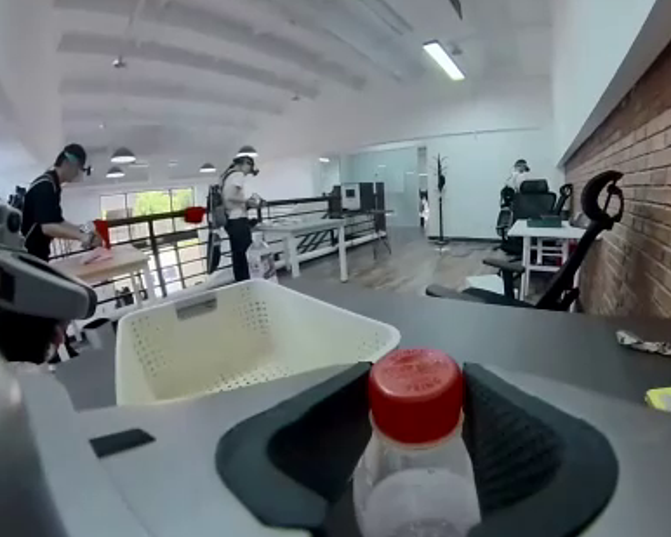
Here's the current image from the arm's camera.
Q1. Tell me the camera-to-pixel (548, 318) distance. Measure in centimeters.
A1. 44

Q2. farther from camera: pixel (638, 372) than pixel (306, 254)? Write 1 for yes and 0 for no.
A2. 0

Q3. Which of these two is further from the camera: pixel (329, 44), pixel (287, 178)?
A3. pixel (287, 178)

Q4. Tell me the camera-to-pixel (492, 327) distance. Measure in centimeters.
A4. 47

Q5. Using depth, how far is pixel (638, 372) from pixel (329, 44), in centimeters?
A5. 523

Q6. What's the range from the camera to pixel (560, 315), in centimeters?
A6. 44

